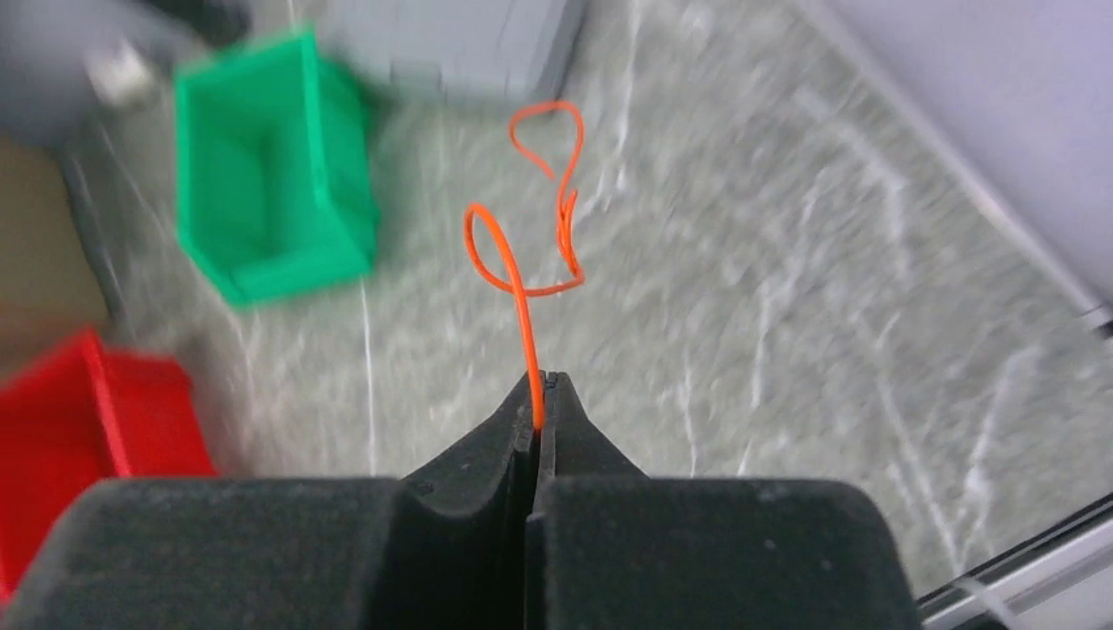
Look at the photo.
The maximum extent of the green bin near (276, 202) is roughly 18.6 centimeters.
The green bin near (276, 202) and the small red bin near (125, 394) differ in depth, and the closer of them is the small red bin.
